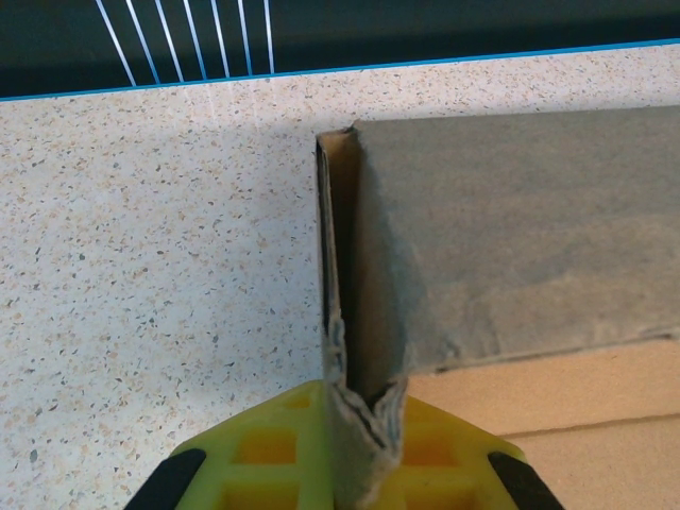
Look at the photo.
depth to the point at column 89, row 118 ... 29.3 centimeters
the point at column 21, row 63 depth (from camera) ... 29.6 centimeters
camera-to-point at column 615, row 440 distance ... 20.5 centimeters
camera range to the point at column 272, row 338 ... 22.6 centimeters
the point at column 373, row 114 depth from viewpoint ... 31.4 centimeters
